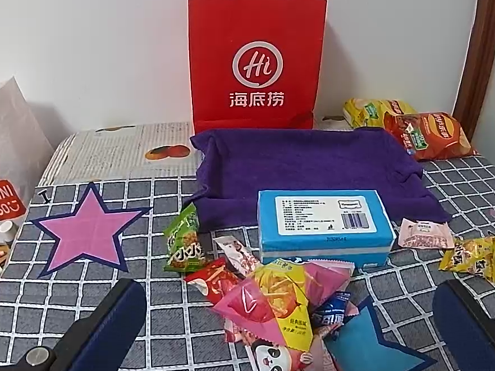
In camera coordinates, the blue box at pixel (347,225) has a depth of 39.3 cm.
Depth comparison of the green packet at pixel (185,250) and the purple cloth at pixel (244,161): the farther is the purple cloth.
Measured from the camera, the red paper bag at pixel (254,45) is 52.9 cm away.
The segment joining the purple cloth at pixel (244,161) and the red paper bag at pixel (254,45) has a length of 19.6 cm.
